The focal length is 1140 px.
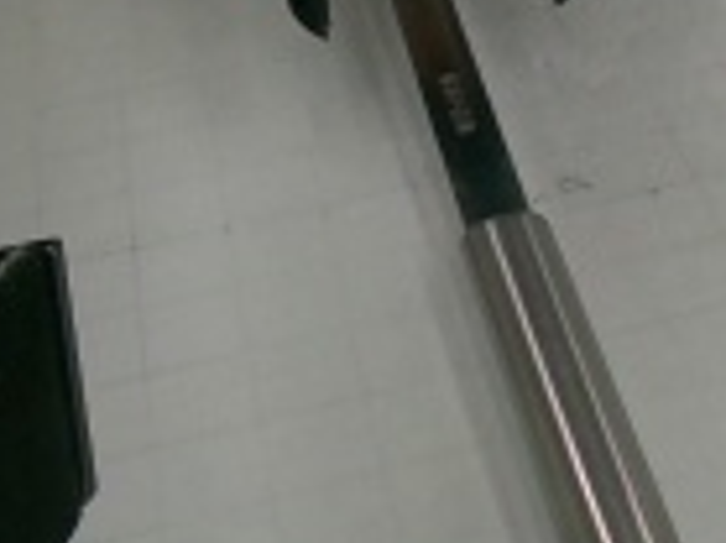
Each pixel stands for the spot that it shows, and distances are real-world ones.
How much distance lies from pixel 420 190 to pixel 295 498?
89mm

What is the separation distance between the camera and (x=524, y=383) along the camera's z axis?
0.802ft

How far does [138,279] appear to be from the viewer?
288mm

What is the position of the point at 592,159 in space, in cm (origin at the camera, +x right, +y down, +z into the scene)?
(6.1, -3.0, 29.4)

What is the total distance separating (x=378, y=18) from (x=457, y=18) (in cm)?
3.5

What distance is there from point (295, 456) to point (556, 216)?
0.293 feet

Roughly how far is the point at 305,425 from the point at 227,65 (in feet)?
0.408

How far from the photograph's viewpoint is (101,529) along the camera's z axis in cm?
24.6

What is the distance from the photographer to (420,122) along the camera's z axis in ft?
1.015

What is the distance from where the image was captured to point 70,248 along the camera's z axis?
0.297 m

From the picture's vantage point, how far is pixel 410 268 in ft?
0.914

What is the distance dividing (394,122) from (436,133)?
2.2 centimetres

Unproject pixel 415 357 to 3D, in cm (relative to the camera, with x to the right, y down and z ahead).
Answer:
(1.3, 2.0, 26.3)

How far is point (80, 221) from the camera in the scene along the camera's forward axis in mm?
301

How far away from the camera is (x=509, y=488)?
240 millimetres

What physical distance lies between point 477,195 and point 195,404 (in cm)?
8.1

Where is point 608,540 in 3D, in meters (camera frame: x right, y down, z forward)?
(0.048, 0.052, 0.218)

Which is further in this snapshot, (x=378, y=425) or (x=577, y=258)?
(x=577, y=258)

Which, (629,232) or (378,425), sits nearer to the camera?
(378,425)

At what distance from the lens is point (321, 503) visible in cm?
24.3
